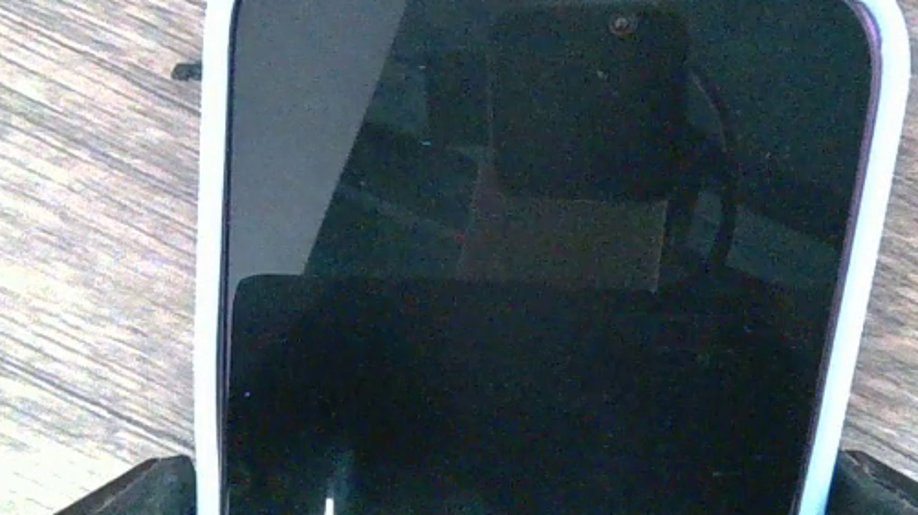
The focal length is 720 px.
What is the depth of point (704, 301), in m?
0.08
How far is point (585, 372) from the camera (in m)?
0.08
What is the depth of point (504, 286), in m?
0.08
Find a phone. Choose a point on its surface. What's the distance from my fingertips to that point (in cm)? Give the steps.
Where the fingertips would meet: at (504, 496), depth ≈ 9.5 cm
Phone: at (548, 173), depth ≈ 7.9 cm
Ahead = object depth - fingertip depth = 7.9 - 9.5 = -1.6 cm
Right of the fingertips ≈ 0.5 cm
Down from the fingertips ≈ -4.2 cm
Total distance = √(ahead² + right² + down²) = √((-1.6)² + 0.5² + (-4.2)²) = 4.5 cm
